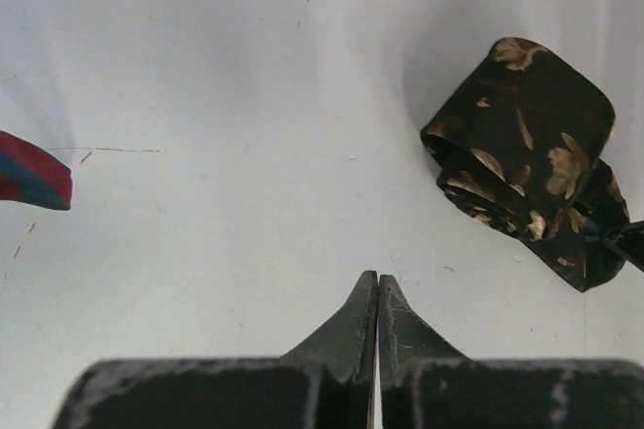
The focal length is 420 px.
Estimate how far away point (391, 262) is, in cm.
23.9
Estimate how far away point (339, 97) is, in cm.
22.0
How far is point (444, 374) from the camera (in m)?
0.033
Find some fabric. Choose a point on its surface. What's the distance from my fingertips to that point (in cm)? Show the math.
Where the fingertips would meet: at (377, 282), depth ≈ 14.9 cm
Fabric: at (515, 134), depth ≈ 20.5 cm
Forward = object depth - fingertip depth = 20.5 - 14.9 = 5.6 cm
Right of the fingertips ≈ 6.8 cm
Down from the fingertips ≈ -6.6 cm
Straight-line distance = √(forward² + right² + down²) = √(5.6² + 6.8² + (-6.6)²) = 11.0 cm
